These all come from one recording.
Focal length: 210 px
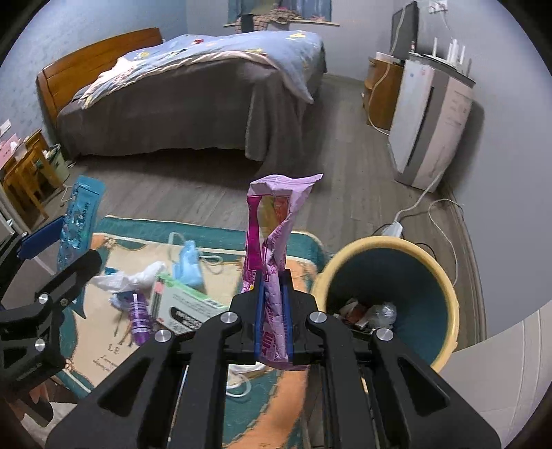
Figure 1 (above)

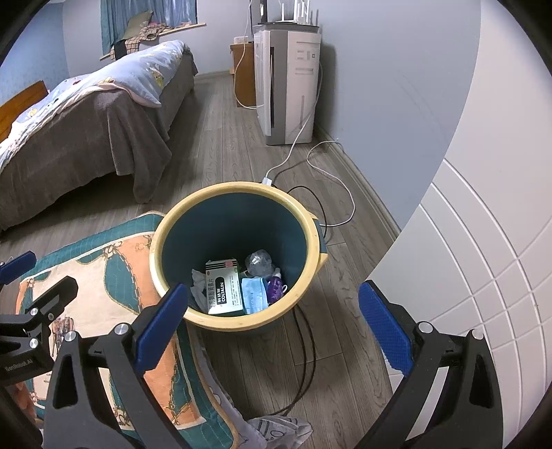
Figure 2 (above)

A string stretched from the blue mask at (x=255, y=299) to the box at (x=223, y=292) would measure 6.4 cm.
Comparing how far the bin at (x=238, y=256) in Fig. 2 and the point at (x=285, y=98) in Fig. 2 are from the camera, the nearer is the bin at (x=238, y=256) in Fig. 2.
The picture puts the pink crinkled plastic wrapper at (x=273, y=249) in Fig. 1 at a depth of 10.1 cm.
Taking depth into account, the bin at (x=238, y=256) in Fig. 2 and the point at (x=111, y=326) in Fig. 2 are 32.6 cm apart.
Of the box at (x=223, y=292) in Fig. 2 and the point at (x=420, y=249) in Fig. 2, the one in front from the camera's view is the point at (x=420, y=249) in Fig. 2.
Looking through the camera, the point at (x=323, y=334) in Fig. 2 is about 45.1 cm away.
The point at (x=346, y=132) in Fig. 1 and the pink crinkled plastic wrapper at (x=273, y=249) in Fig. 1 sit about 131.0 cm from each other.
